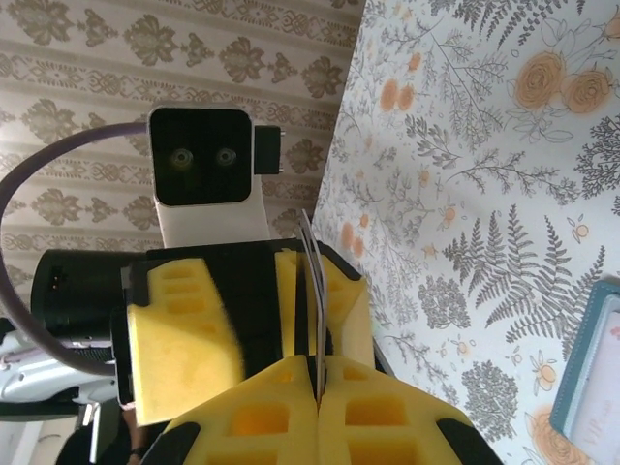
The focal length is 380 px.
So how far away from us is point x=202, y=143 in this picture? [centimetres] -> Its depth is about 16.0 cm.
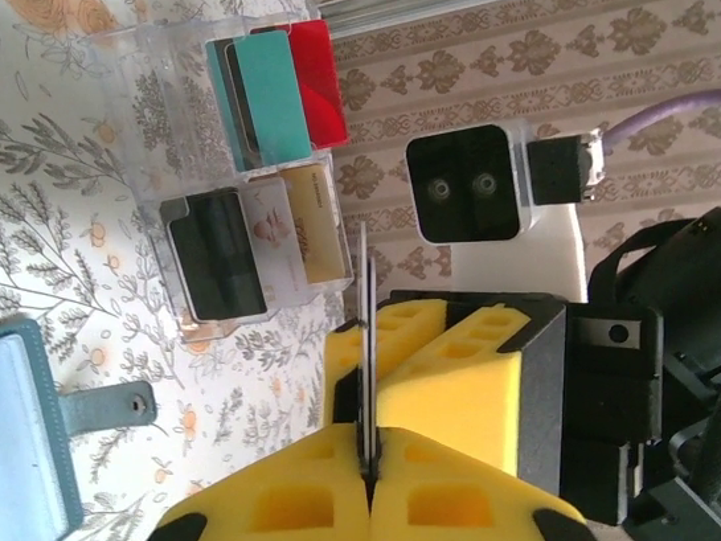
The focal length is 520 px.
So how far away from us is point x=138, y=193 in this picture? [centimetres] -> Its depth is about 32.1 cm.
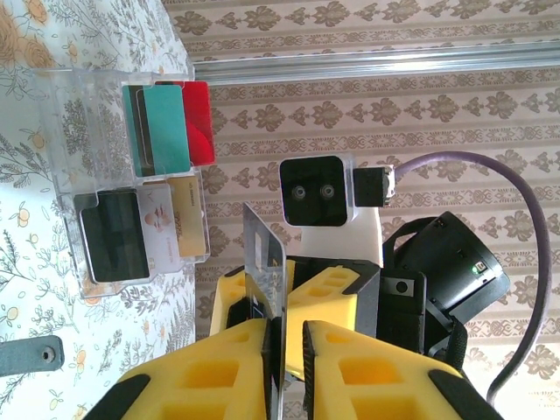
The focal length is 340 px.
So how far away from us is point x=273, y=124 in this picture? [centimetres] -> Its depth is about 79.3 cm.
